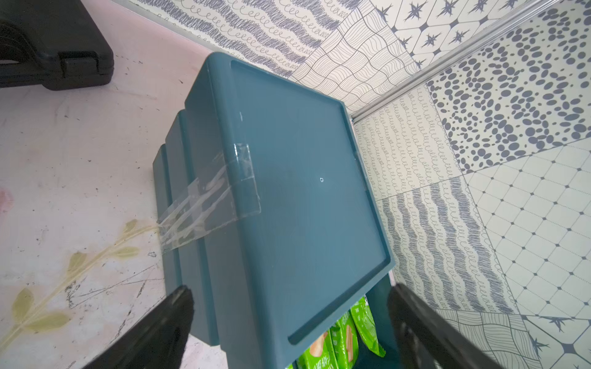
Pixel x=128, y=117 lies at roughly 30.5 centimeters from the camera.
Pixel x=176, y=66 has a depth from the camera of 38.4 centimeters.
The nearer to the camera, of pixel x=190, y=57 and pixel x=137, y=121, is pixel x=137, y=121.
Seen from the camera, pixel x=248, y=188 lies at a depth of 13.5 centimeters.
Pixel x=60, y=321 lies at roughly 20.8 centimeters from the camera.
